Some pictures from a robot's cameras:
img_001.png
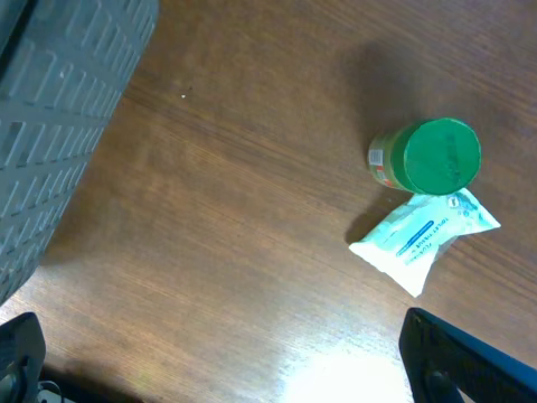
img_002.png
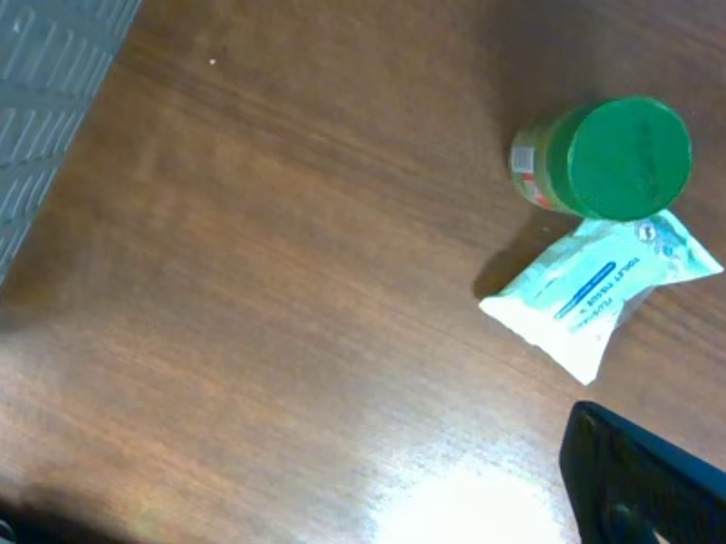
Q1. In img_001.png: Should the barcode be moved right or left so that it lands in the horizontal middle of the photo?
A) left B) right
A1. A)

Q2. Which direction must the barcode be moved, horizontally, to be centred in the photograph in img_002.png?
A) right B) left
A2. B)

